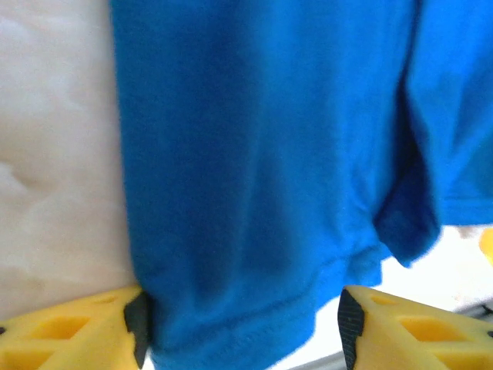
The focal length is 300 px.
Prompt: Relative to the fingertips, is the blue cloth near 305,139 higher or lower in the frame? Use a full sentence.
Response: The blue cloth near 305,139 is higher in the frame.

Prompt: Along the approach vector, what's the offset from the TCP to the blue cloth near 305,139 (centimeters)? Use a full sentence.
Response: Ignoring sideways offset, the blue cloth near 305,139 is ahead of the fingertips along the tool axis by 3.2 cm.

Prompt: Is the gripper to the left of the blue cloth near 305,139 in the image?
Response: yep

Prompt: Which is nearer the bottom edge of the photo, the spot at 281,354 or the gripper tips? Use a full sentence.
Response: The spot at 281,354 is nearer the bottom of the photo than the gripper tips.

